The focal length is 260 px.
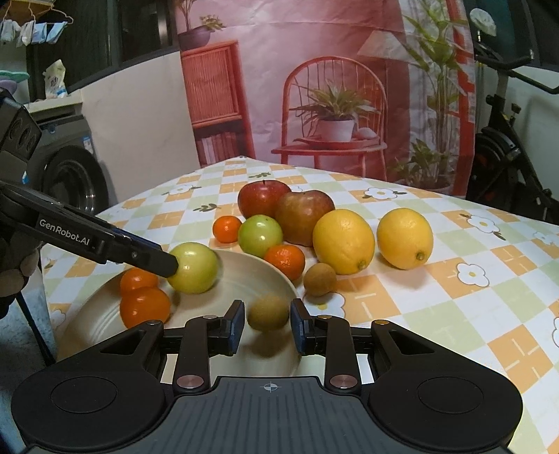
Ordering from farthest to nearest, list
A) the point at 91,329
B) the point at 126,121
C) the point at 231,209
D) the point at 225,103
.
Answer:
the point at 126,121 → the point at 225,103 → the point at 231,209 → the point at 91,329

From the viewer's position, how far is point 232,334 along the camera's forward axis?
9.9 centimetres

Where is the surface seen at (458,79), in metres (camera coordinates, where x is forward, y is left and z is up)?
(0.733, -0.836, 0.720)

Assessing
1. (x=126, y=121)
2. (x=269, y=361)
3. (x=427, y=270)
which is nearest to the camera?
(x=269, y=361)

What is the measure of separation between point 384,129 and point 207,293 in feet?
3.192

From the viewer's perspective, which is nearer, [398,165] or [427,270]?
[427,270]

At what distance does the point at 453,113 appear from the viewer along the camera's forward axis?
820 millimetres

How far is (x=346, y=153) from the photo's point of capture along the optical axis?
0.941 m

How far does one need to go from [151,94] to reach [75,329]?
4.074ft

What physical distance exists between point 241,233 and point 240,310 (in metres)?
0.149

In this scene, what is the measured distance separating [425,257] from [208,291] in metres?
0.199

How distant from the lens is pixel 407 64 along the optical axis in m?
0.733

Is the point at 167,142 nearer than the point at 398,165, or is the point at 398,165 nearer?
the point at 398,165

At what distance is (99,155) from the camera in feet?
3.774

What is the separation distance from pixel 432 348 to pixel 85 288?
1.122 feet

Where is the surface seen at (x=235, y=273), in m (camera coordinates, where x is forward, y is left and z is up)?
(0.239, 0.030, -0.027)

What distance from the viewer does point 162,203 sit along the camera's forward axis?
47.3 cm

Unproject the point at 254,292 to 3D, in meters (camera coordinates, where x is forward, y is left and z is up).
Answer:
(0.222, 0.011, -0.041)

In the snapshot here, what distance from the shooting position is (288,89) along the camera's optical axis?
808 mm

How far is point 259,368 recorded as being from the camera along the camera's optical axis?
0.522 feet

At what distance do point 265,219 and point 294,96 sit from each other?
75.8 centimetres

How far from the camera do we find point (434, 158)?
936mm

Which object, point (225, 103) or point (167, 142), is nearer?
point (225, 103)
